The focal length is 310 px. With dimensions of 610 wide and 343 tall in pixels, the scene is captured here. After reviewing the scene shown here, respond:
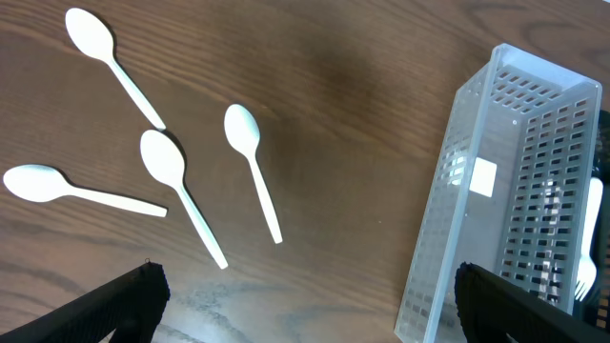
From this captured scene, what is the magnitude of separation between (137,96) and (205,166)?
0.112 meters

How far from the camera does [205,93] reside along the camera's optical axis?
14.32 inches

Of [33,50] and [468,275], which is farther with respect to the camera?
[33,50]

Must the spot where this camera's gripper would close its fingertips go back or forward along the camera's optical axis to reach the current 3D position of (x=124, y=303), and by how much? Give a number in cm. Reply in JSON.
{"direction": "back", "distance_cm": 1.8}

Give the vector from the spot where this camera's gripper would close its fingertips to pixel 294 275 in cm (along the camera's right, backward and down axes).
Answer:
(-1.3, -24.6, 8.1)

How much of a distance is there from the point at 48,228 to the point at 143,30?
24.3 cm

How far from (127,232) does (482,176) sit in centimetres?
42.2

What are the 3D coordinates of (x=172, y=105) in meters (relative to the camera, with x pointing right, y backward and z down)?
(-0.155, -0.356, -0.077)

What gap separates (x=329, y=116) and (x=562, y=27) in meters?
0.393

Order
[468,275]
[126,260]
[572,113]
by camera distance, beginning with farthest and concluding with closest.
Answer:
[572,113], [126,260], [468,275]

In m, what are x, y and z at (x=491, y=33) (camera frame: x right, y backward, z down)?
(0.263, -0.438, -0.197)

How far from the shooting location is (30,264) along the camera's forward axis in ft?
1.010

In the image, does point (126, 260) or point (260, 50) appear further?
point (260, 50)

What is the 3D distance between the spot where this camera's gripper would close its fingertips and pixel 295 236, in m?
0.257

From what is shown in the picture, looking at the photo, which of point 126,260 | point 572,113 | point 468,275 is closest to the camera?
point 468,275

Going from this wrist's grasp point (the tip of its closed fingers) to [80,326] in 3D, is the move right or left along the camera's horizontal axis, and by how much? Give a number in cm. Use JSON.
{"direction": "left", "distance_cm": 4.7}

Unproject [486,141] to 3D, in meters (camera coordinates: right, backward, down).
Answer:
(0.233, -0.400, -0.040)

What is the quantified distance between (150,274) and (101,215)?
0.293 metres

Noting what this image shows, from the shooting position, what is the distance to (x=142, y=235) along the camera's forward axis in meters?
0.327

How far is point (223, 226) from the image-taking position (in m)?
0.340

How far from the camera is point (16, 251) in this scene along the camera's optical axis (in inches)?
12.14

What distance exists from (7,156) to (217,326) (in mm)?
284

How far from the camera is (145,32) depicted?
1.205 feet

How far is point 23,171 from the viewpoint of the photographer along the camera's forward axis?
0.320m

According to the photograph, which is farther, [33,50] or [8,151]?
[33,50]

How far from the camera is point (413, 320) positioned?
0.311m

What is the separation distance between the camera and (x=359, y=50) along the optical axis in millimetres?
402
